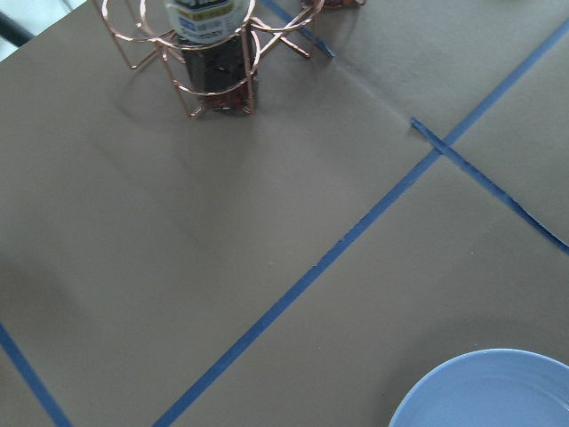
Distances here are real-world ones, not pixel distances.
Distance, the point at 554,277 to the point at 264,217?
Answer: 25.9 centimeters
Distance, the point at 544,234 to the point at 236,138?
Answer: 29.8 centimeters
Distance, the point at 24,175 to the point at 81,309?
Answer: 15.0 centimeters
